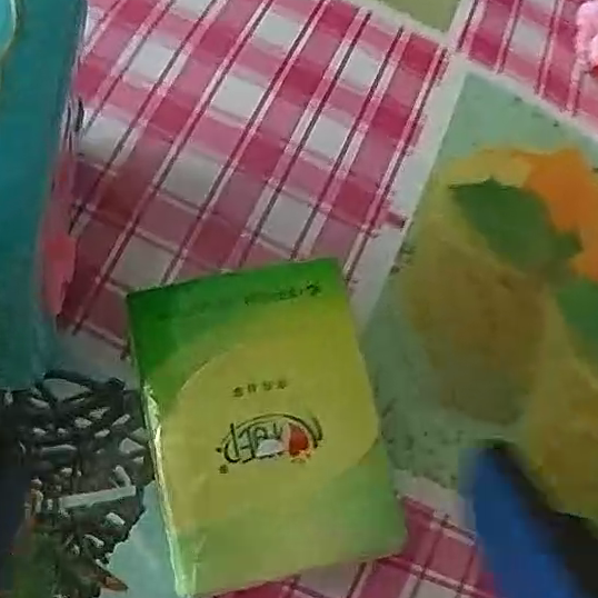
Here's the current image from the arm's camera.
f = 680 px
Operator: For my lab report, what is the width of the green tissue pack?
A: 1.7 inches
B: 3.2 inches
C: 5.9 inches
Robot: A
